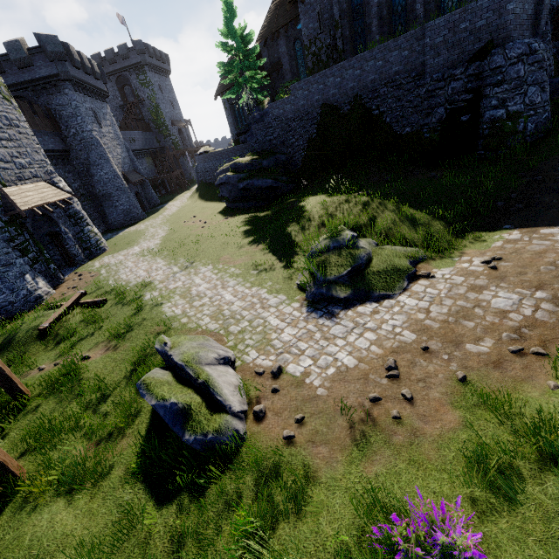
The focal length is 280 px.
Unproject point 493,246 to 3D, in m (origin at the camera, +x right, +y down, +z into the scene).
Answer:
(6.75, -1.04, 8.84)

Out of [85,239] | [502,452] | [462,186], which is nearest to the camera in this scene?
[502,452]

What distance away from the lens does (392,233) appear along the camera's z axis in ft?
37.7

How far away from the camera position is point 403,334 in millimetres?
6777

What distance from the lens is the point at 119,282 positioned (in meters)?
15.0

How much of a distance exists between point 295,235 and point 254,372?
8.72m

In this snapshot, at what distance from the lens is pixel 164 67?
176 ft

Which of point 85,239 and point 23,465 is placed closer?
point 23,465

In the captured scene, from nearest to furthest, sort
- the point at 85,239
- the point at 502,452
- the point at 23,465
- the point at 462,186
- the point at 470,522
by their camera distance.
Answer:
1. the point at 470,522
2. the point at 502,452
3. the point at 23,465
4. the point at 462,186
5. the point at 85,239

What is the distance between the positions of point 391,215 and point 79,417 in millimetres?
12705

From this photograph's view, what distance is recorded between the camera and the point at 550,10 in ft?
48.8

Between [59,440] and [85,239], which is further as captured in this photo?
[85,239]

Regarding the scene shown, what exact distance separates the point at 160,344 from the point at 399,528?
587 cm

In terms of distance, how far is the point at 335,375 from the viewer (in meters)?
6.16

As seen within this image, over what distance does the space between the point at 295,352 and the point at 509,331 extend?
475cm

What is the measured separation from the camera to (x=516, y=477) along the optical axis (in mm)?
3676

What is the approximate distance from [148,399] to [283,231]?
1099 cm

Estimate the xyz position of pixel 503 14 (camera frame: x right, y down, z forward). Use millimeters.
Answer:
(9337, -11048, 11648)

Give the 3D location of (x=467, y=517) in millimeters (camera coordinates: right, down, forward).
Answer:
(2328, 2944, 3457)

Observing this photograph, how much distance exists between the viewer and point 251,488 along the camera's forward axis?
4504mm

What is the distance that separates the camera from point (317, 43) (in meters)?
22.8

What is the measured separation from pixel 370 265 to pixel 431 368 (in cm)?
401
